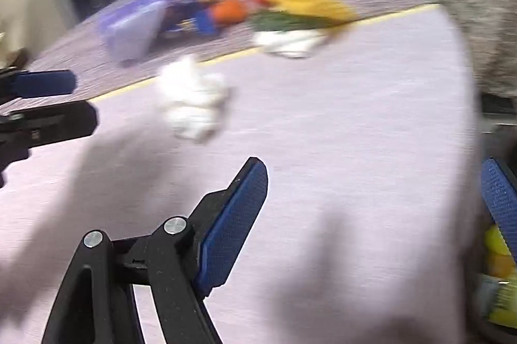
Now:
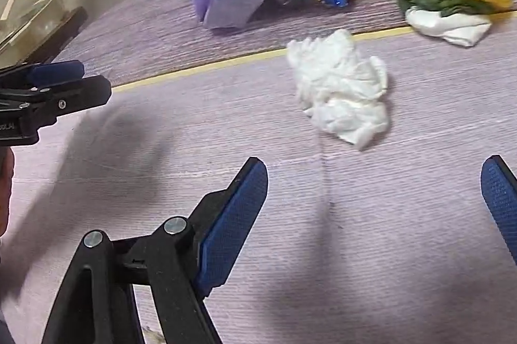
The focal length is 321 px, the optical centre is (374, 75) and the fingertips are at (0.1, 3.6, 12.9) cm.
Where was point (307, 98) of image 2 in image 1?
[164, 108]
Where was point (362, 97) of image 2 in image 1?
[196, 104]
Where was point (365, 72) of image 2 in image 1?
[205, 85]
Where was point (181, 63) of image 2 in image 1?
[95, 92]
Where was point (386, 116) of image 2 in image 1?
[220, 117]
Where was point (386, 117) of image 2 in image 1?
[220, 119]
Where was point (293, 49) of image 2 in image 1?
[161, 72]
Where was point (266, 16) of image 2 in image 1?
[160, 48]
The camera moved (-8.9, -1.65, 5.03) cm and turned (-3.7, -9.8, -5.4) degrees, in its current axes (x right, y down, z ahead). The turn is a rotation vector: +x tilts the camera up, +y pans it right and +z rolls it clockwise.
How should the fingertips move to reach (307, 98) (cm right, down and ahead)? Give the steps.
Match in image 1: (164, 108)
Lens distortion: too large to triangulate
Depth ≈ 19.4 cm
Right of the camera = (x − centre x) × depth ÷ focal length = (307 − 374) × 19.4 ÷ 321 = -4.0 cm
Down from the camera = (y − centre y) × depth ÷ focal length = (98 − 75) × 19.4 ÷ 321 = 1.4 cm
From the fingertips = (right, down, depth) − fingertips = (-4.0, 1.4, 19.4) − (0.1, 3.6, 12.9) = (-4.1, -2.2, 6.5) cm
Would the fingertips close on that exact spot? no
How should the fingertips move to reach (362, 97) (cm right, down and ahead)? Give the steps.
Match in image 1: (196, 104)
Lens distortion: too large to triangulate
Depth ≈ 18.4 cm
Right of the camera = (x − centre x) × depth ÷ focal length = (362 − 374) × 18.4 ÷ 321 = -0.7 cm
Down from the camera = (y − centre y) × depth ÷ focal length = (97 − 75) × 18.4 ÷ 321 = 1.3 cm
From the fingertips = (right, down, depth) − fingertips = (-0.7, 1.3, 18.4) − (0.1, 3.6, 12.9) = (-0.8, -2.3, 5.5) cm
Would the fingertips close on that exact spot? no
